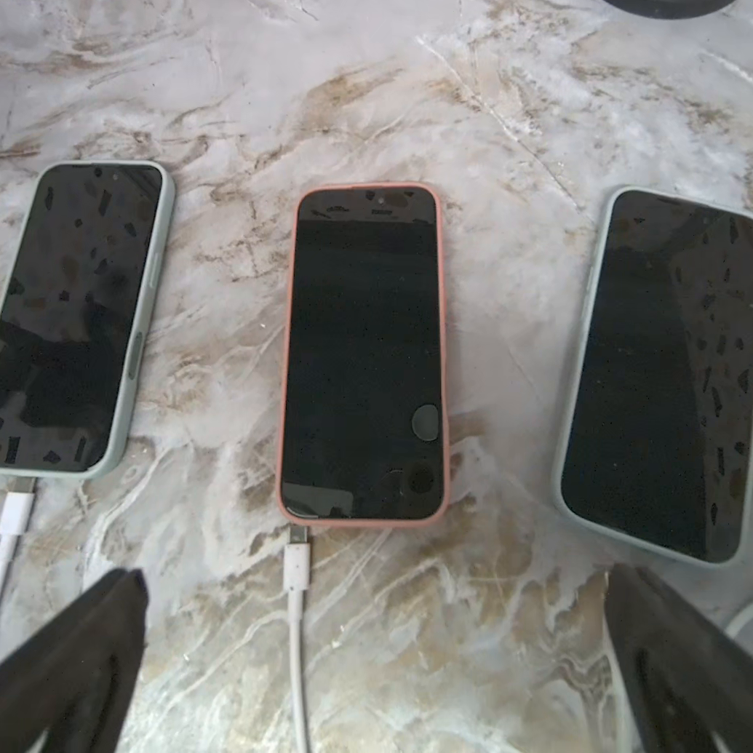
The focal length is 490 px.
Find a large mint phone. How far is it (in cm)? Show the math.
Pixel: (60, 372)
Endpoints: (37, 475), (102, 162)
Apparent size = sqrt((102 - 37)^2 + (475 - 162)^2) = 320 px
True size: about 14.7 cm
Distance = focal length * true size / apparent size = 490 * 14.7 / 320 = 22.5 cm
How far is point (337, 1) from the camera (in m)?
0.298
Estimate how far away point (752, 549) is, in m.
0.196
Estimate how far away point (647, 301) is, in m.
0.218
